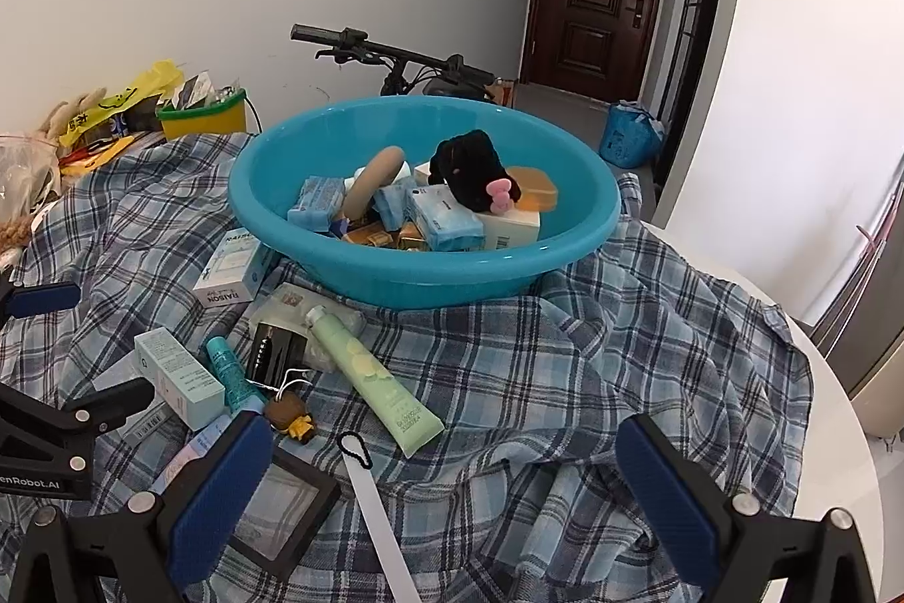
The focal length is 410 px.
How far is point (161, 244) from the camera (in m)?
0.331
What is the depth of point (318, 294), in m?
0.319
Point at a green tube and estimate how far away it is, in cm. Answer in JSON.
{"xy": [400, 412], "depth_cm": 25.0}
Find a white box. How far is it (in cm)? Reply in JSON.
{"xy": [233, 274], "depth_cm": 30.9}
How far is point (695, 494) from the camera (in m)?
0.065
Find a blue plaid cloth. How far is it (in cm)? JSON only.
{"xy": [529, 547], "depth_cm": 17.8}
